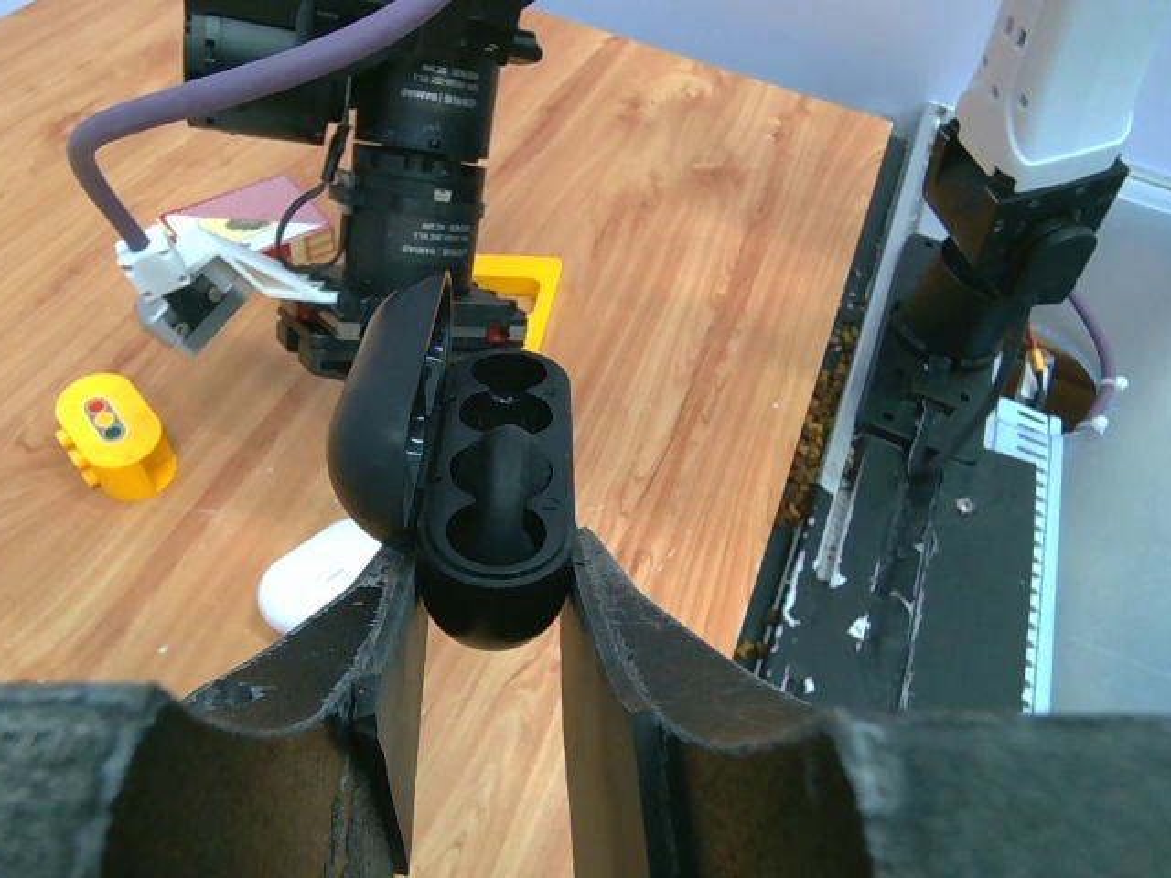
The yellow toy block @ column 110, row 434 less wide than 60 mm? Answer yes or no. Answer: yes
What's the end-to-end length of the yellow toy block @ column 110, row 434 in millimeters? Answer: It's 69 mm long.
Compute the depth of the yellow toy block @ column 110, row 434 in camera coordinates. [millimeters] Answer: I'd say 382 mm.
